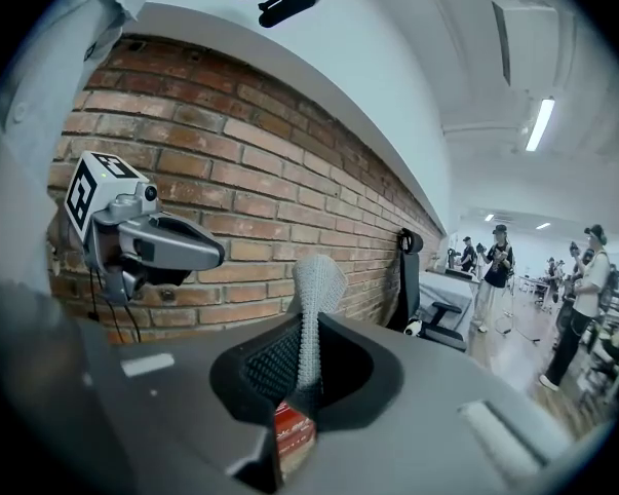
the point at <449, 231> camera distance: 104.5 inches
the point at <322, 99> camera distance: 13.8 inches
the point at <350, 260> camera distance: 27.0 inches
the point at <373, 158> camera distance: 26.7 inches
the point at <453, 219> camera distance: 118.5 inches
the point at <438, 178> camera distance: 50.0 inches
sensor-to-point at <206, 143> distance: 10.9 inches
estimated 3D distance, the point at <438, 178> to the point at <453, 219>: 111.3 inches
